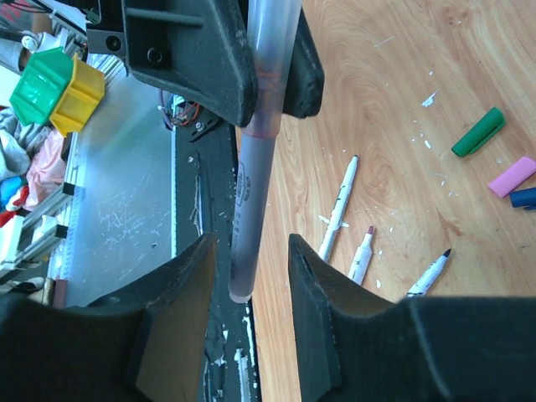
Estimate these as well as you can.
From the end effector fingertips to the green cap at pixel 492,121 it is 21 cm.
Relative to the gripper, the pen at pixel 345,190 is on the right.
The gripper's remaining advance to be level with the pen at pixel 345,190 is 12 cm.
From the fingertips, the distance to the pink cap at pixel 523,167 comes to 20 cm.
Relative to the gripper, the dark blue cap at pixel 523,197 is on the right.
